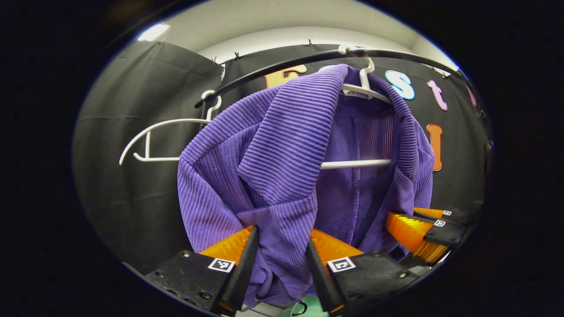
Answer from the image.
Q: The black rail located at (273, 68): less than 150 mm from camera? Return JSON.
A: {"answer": false}
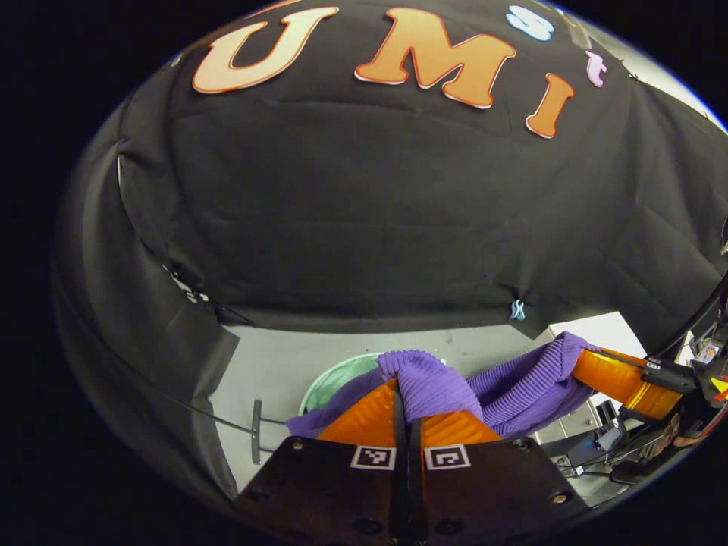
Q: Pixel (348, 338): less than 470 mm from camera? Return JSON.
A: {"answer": false}
